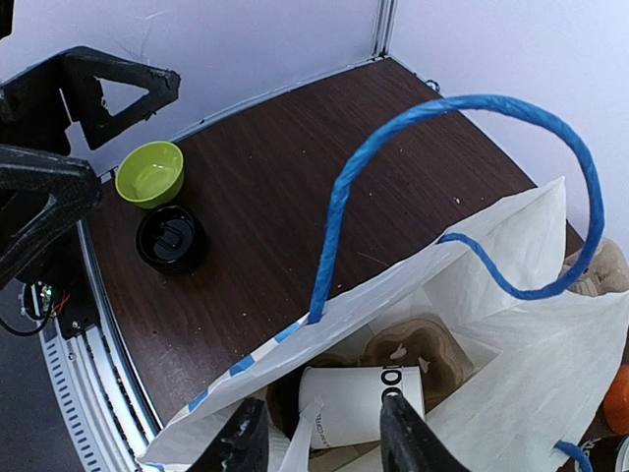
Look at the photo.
### What distance is pixel (248, 44) from the camera at? Measure in meters. Digits only.
0.536

### Estimate the true distance between pixel (476, 356) and the blue handle at (338, 207). Measure in meters. Digits only.
0.330

### Need depth of the brown tray at (418, 357) from the camera. Measure in meters. Digits only.
0.383

### What's the extra depth of pixel (211, 328) beyond the blue handle at (338, 207)? Measure in meters. Digits only.
0.296

### Where along the depth axis is the white paper cup at (353, 401), counting from the camera? Measure in meters. Digits only.
0.258

### which of pixel (543, 435) and pixel (259, 208) does the camera see from farther away
pixel (259, 208)

